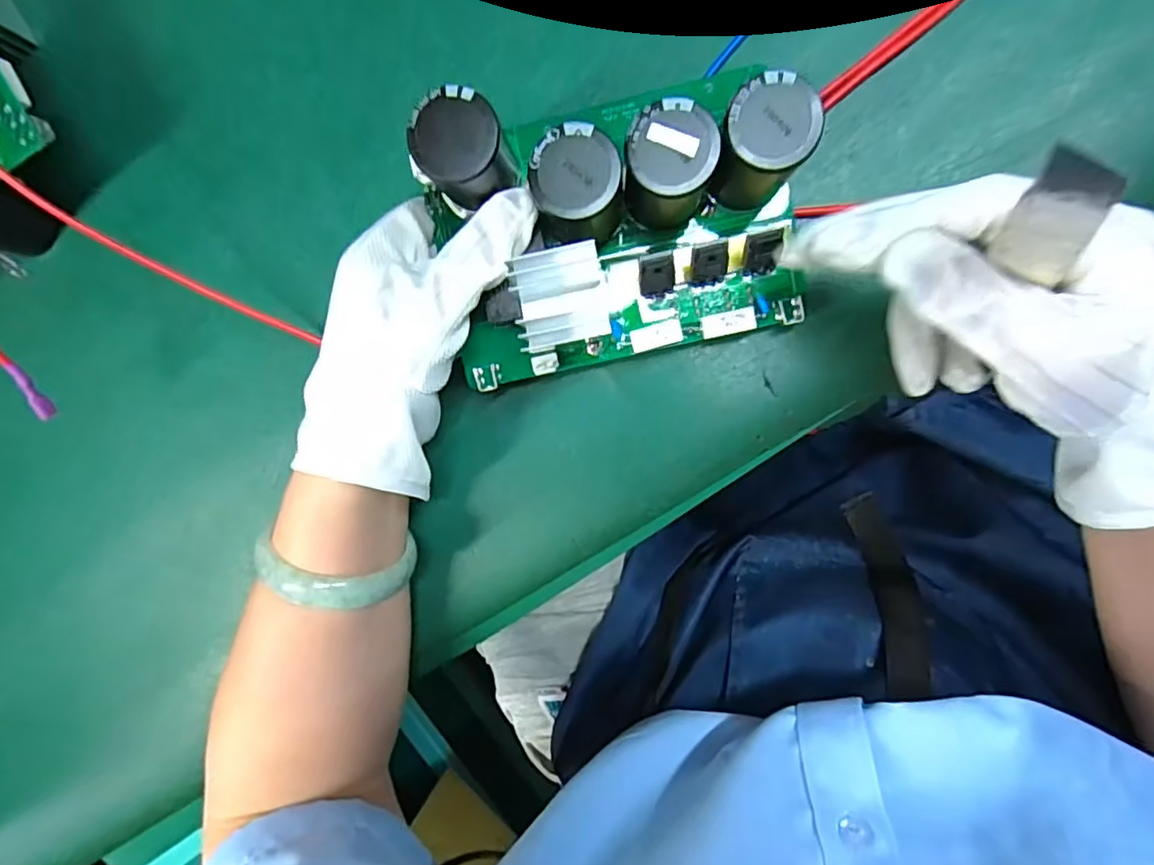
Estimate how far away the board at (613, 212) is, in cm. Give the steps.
Edges: (406, 132), (824, 132)
Real size: about 17.1 cm
Apparent size = 824 - 406 = 418 px
Focal length: about 600 px
Distance = focal length * real size / apparent size = 600 * 17.1 / 418 = 24.5 cm
